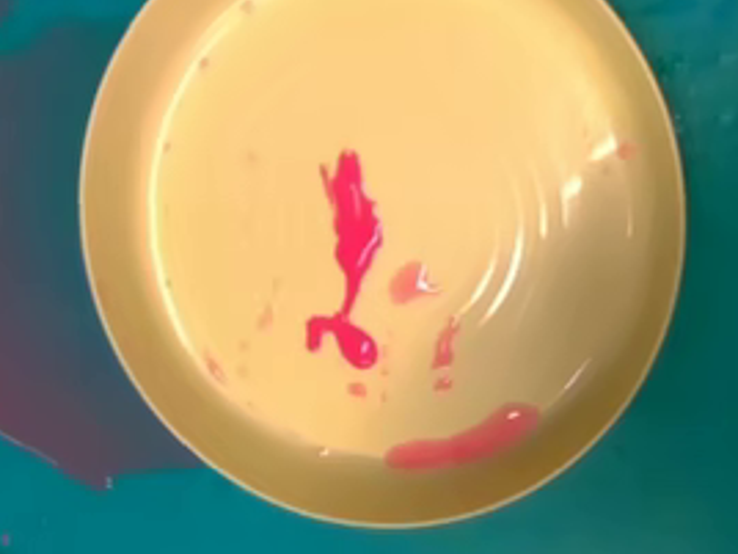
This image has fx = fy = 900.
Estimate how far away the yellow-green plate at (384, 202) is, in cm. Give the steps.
Real size ≈ 19.2 cm
Edge pixels: (83, 212), (684, 212)
Apparent size = 684 - 83 = 601 px
Distance from the camera = focal length · real size / apparent size = 900 · 19.2 / 601 = 28.8 cm
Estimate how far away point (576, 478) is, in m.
0.29
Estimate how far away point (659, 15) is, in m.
0.26
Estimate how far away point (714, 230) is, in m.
0.27
